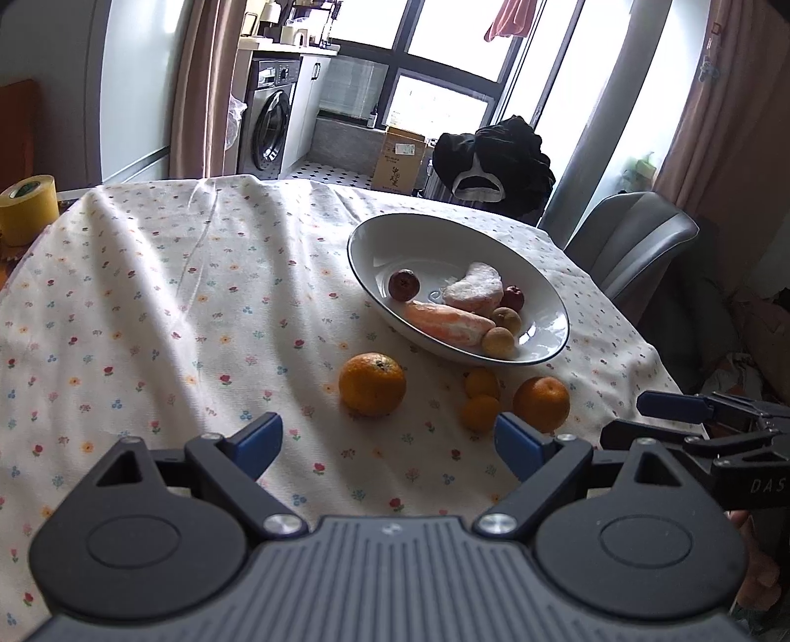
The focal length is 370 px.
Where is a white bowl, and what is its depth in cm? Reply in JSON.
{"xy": [437, 248], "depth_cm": 37.3}
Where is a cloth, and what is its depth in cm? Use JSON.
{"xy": [174, 310], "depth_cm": 22.9}
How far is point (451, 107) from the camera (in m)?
2.444
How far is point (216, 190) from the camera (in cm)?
39.2
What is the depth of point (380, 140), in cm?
245.2
